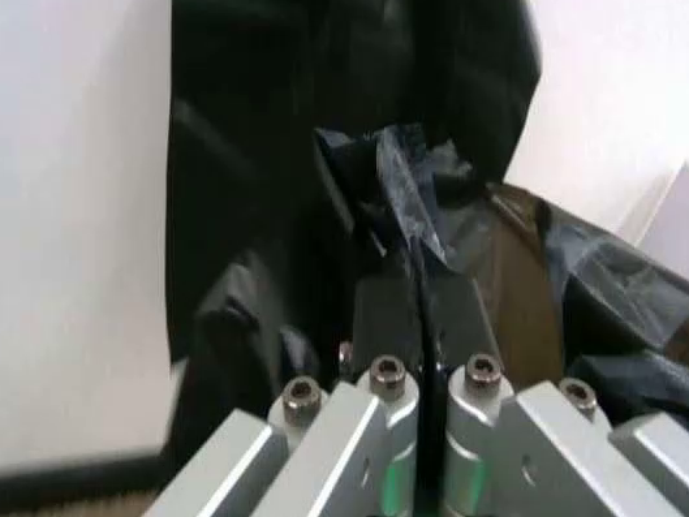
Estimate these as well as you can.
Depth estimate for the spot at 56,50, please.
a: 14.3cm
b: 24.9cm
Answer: b
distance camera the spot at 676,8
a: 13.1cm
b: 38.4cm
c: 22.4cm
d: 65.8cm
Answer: b
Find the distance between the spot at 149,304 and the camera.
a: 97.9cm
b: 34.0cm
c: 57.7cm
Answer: b
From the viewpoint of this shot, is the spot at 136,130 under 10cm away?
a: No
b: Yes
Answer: a
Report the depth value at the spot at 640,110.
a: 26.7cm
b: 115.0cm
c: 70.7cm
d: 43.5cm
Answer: d
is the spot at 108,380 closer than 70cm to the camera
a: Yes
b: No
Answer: a
